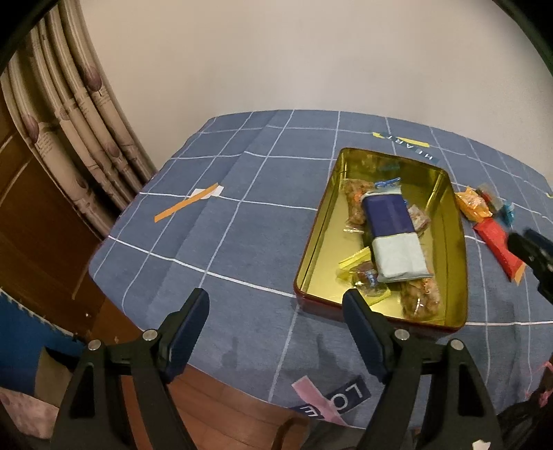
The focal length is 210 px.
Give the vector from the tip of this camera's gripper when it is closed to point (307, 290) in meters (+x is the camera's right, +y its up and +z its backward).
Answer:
(0.035, -0.025, -0.095)

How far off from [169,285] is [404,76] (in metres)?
0.64

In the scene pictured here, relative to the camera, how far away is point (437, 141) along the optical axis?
358mm

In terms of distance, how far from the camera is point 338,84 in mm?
423

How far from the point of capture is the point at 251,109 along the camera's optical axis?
1.838 feet

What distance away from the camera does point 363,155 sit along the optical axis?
287 millimetres

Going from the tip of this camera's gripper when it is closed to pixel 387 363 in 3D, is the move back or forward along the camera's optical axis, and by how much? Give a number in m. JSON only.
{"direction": "back", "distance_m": 0.072}

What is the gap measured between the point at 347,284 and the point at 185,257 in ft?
0.71

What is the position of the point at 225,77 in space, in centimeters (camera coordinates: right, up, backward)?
(-14.5, 46.1, -48.3)

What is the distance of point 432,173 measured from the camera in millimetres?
247

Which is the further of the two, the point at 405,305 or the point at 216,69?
the point at 216,69

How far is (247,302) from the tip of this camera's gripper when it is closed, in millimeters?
114

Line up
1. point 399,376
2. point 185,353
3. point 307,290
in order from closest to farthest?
point 399,376
point 185,353
point 307,290

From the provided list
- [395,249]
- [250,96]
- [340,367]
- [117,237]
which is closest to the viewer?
[340,367]

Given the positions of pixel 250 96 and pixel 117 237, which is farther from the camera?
pixel 250 96

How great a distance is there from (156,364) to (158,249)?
11.34 inches

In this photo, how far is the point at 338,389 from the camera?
15.7 cm

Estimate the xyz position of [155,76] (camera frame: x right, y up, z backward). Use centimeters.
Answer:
(-42.7, 56.1, -50.4)

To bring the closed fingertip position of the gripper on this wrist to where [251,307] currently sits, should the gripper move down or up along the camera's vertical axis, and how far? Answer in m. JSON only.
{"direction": "down", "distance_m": 0.046}

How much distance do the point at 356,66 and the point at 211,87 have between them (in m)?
0.43

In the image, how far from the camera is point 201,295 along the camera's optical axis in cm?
9.9

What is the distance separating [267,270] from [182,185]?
27.2cm

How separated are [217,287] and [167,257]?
0.10 m

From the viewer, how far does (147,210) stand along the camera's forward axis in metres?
0.37

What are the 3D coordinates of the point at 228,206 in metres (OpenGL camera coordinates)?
(-0.074, 0.045, -0.327)

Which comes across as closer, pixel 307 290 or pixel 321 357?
pixel 321 357

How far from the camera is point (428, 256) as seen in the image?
0.22 metres
